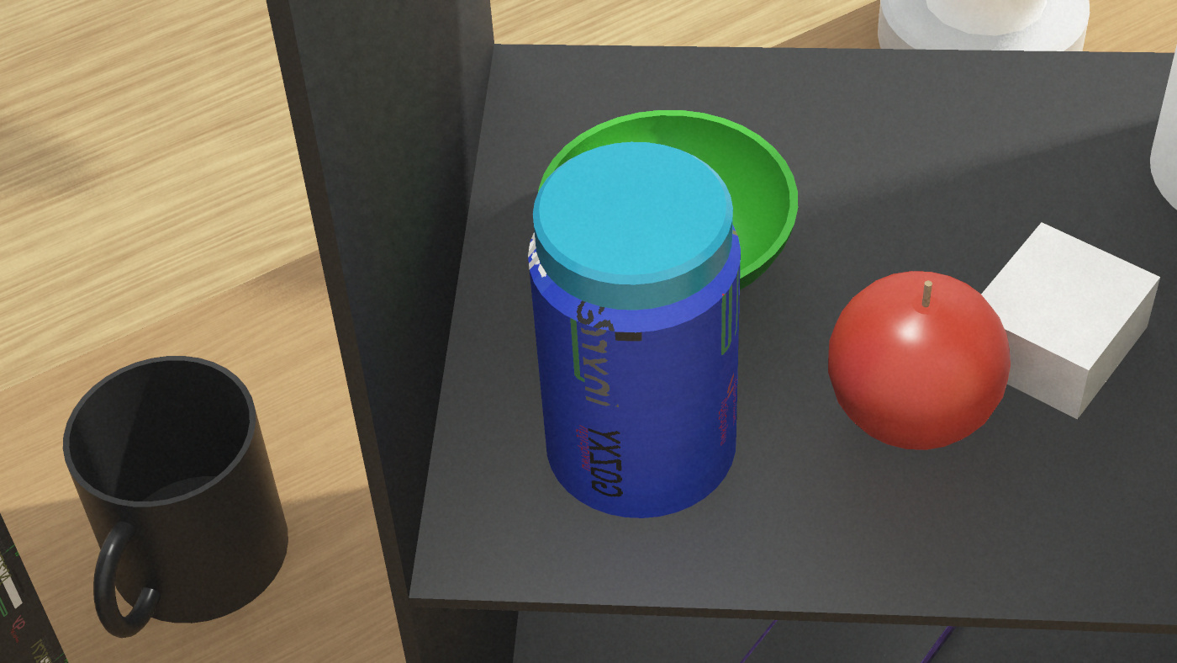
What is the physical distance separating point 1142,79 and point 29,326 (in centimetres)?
143.4

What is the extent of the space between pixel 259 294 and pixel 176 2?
1284 millimetres

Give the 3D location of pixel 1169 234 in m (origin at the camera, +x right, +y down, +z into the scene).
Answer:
(0.217, -0.036, 0.727)

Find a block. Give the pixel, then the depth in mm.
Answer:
[1068, 316], 667 mm

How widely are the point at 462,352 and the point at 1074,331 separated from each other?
21.5 cm

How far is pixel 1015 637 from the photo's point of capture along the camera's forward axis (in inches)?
36.92

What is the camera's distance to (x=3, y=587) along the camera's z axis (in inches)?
33.46

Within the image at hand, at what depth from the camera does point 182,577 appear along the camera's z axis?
0.940m

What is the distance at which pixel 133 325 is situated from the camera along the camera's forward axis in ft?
6.465

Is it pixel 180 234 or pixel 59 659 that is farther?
pixel 180 234

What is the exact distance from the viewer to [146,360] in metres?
0.955

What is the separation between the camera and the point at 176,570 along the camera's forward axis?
935 millimetres

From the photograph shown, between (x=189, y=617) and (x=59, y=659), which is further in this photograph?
(x=189, y=617)

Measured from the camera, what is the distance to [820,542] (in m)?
0.642

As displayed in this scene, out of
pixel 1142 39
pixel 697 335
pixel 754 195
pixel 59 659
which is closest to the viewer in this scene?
pixel 697 335

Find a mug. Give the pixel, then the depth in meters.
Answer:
[165, 456], 1.006 meters

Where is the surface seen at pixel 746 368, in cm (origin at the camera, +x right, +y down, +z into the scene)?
(5.6, 1.3, 69.2)

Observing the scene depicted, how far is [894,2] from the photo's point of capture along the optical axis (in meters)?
1.208

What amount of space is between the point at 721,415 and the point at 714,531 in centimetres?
4.5
